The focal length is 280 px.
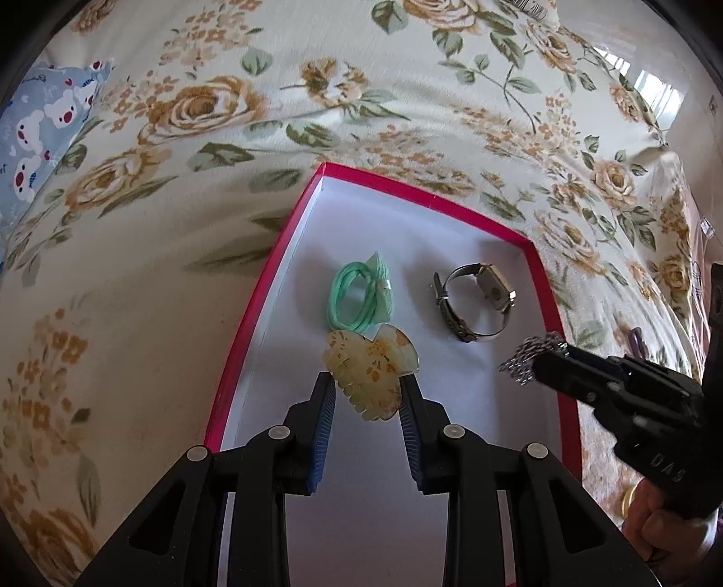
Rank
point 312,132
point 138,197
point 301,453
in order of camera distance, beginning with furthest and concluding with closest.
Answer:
point 312,132 → point 138,197 → point 301,453

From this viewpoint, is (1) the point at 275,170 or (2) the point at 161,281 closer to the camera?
(2) the point at 161,281

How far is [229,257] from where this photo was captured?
0.594 ft

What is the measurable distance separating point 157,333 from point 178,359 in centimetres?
2.6

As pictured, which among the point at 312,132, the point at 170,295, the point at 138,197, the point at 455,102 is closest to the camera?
the point at 170,295

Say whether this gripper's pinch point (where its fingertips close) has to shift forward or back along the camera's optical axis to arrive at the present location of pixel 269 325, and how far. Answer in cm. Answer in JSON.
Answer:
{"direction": "forward", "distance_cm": 2.7}

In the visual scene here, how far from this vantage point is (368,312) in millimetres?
164

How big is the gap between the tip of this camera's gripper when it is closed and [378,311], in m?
0.046

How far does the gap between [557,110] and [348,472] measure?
2.211 ft

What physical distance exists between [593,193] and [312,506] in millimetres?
747

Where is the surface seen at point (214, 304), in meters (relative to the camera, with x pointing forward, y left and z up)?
(0.162, 0.096, 0.002)

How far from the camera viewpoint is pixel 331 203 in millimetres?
222

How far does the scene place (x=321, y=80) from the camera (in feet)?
0.975

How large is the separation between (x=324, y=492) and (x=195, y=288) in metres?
0.148

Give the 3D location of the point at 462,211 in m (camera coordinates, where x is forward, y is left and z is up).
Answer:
(0.232, -0.087, 0.086)

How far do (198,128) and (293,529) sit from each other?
1.398 ft

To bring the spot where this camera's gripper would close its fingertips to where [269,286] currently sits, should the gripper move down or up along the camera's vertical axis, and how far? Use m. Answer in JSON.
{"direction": "up", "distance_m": 0.046}

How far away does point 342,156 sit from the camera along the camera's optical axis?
289 mm

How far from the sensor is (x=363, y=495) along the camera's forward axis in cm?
12.0

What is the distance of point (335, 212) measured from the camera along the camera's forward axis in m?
0.218

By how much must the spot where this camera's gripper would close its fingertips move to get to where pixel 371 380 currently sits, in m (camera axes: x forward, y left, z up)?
(-0.013, -0.003, 0.003)

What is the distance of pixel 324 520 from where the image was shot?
10.9 centimetres

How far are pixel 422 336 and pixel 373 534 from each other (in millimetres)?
126

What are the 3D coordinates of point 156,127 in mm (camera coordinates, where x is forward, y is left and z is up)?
(255, 300, 259)

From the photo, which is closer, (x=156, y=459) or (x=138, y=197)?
(x=156, y=459)

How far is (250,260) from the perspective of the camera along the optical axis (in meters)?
0.182

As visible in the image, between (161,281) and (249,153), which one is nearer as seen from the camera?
(161,281)
